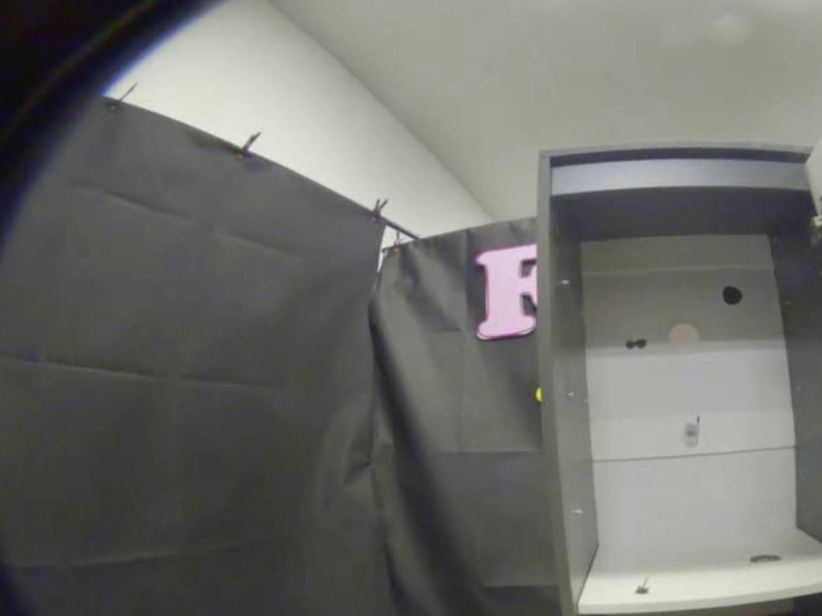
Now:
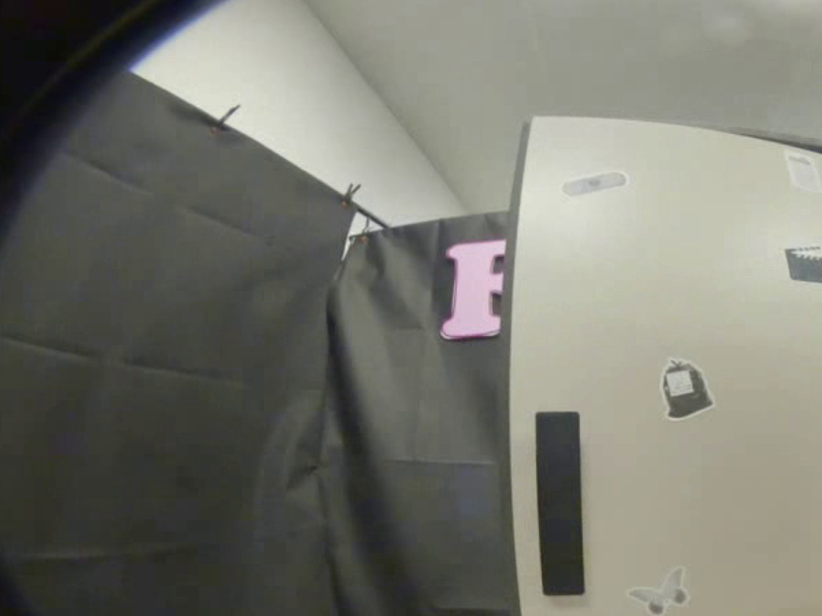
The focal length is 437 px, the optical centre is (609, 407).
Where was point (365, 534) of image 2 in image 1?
[418, 522]
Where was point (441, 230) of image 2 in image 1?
[468, 238]
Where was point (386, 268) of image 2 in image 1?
[421, 277]
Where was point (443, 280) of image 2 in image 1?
[476, 285]
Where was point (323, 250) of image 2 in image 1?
[359, 264]
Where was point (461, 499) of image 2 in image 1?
[506, 484]
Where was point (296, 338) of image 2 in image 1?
[342, 346]
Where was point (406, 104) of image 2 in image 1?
[419, 117]
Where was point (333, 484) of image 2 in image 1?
[385, 477]
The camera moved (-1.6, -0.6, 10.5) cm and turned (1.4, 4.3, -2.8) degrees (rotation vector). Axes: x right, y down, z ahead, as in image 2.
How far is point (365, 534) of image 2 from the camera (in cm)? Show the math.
In image 1: (418, 522)
Lens distortion: too large to triangulate
Depth ≈ 94.5 cm
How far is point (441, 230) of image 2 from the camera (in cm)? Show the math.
In image 1: (468, 238)
Lens distortion: too large to triangulate
Depth ≈ 119.1 cm
